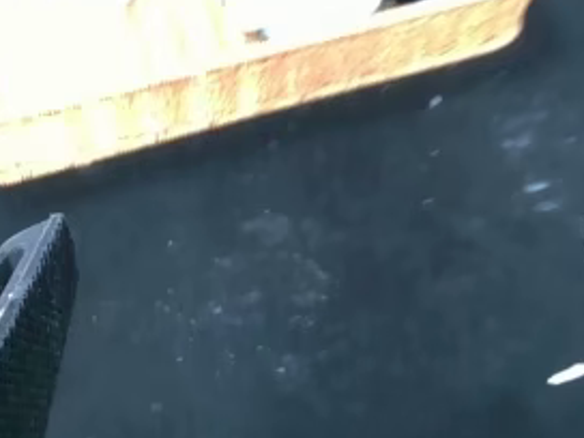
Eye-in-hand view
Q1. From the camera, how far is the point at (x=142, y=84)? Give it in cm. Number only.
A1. 41.3

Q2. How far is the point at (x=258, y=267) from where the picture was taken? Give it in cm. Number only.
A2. 43.0

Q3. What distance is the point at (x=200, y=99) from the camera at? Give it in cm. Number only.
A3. 44.3

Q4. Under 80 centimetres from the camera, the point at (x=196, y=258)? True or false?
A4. true

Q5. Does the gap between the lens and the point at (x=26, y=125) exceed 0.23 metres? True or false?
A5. true

